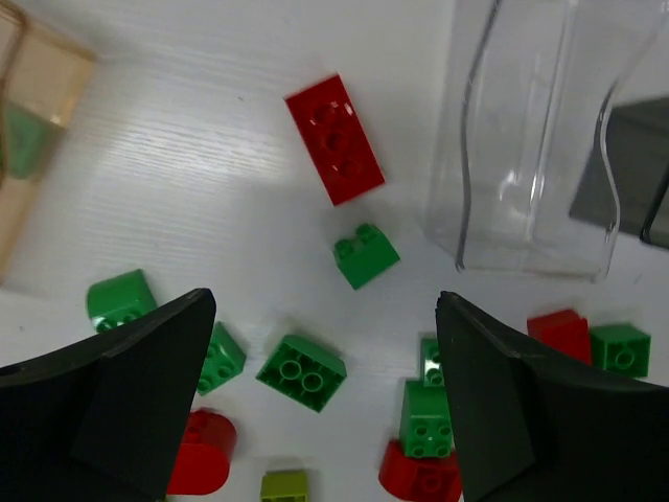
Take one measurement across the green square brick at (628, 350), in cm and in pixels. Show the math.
Physical size ≈ 3.7 cm
Edge pixels: (592, 350), (649, 350)
Apparent size = 649 - 592 = 57 px
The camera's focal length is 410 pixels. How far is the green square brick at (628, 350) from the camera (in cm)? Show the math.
Depth = focal length · physical size / apparent size = 410 · 3.7 / 57 = 26.6 cm
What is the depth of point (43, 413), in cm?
6.7
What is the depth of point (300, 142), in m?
0.242
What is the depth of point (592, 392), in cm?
5.4
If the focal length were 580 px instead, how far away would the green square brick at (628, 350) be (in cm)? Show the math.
Depth = focal length · physical size / apparent size = 580 · 3.7 / 57 = 37.6 cm
